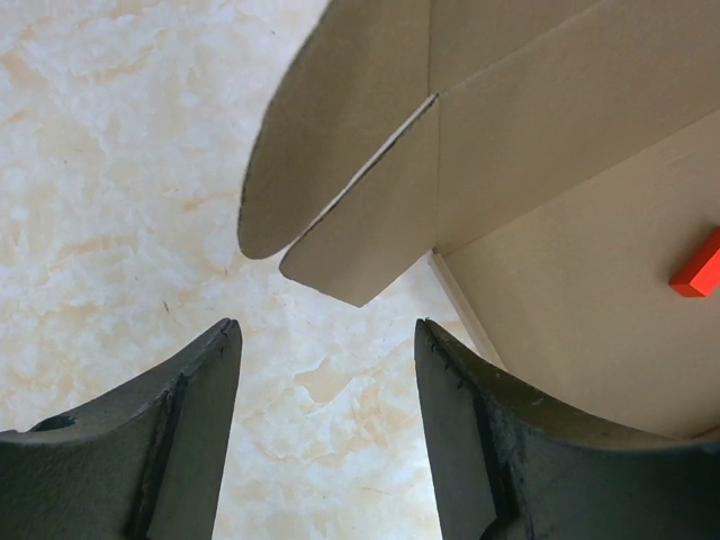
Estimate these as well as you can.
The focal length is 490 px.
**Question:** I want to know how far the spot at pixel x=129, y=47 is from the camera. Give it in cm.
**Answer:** Approx. 38.6cm

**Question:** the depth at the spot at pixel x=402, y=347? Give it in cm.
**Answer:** Approx. 34.6cm

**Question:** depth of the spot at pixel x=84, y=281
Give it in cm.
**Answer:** Approx. 37.7cm

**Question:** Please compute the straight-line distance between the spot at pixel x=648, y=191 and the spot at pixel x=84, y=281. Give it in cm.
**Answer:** Approx. 42.0cm

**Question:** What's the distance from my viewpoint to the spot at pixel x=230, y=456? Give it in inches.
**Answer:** Approx. 14.0in

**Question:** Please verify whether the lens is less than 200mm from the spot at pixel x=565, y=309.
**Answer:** No

